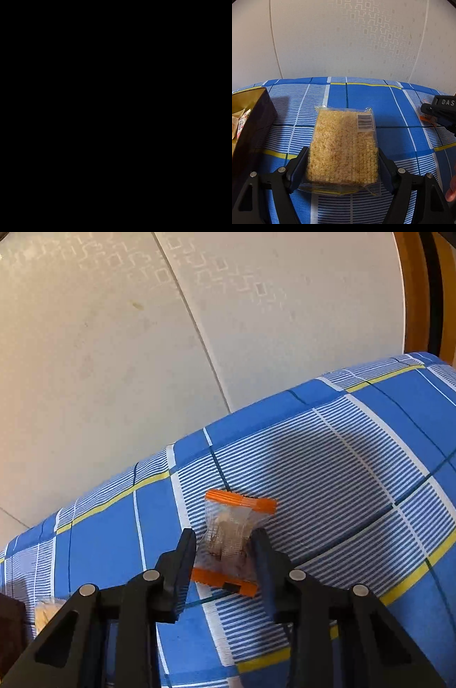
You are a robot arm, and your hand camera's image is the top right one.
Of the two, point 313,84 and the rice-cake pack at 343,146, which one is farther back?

point 313,84

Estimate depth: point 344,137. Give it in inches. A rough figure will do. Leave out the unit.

4

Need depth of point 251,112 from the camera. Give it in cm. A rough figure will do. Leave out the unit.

9

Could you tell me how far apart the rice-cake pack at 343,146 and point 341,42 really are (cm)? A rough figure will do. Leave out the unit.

22

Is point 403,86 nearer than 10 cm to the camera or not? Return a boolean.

false

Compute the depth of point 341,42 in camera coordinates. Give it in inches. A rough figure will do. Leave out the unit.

8

